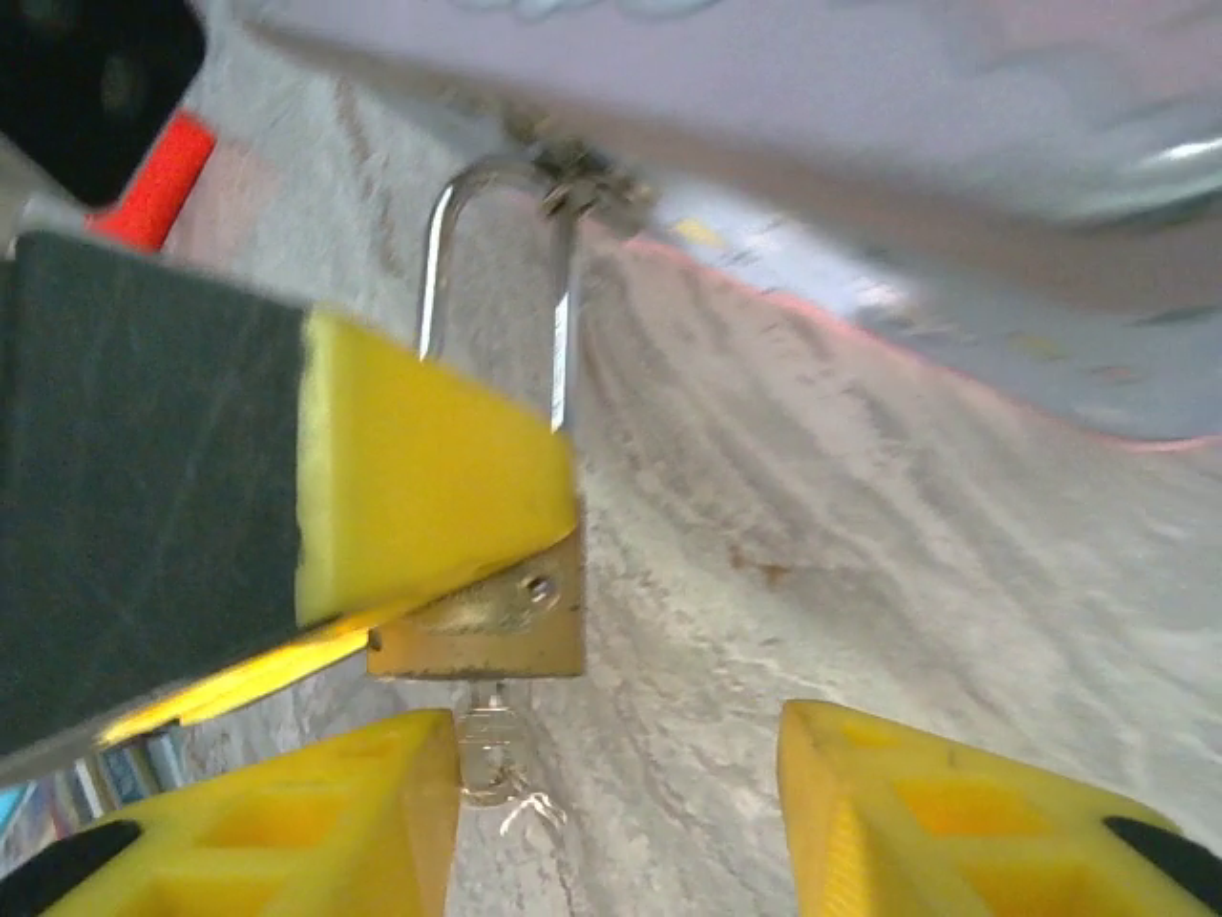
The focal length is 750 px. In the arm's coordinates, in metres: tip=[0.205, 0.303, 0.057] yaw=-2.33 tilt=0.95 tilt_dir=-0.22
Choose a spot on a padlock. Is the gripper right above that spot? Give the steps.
Padlock: at (487, 621)
Going straight down, the gripper lands at: (767, 732)
Offset right in the picture ≈ -0.015 m
Offset up in the picture ≈ 0.015 m
Picture right, in the arm's axes = (cos(yaw), sin(yaw)) = (cos(-2.33), sin(-2.33)) = (-0.688, -0.725)
Picture up, in the arm's axes = (-sin(yaw), cos(yaw)) = (0.725, -0.688)
Move = offset right * picture right + offset up * picture up = -0.015 * (-0.688, -0.725) + 0.015 * (0.725, -0.688) = (0.021, 0.001) m
New position = tip + move = (0.205, 0.303) + (0.021, 0.001) = (0.226, 0.304) m
Length of the move = sqrt(0.021^2 + 0.001^2) = 0.021 m
Lined up (within 0.02 m)? 0.021 >= 0.02, so no
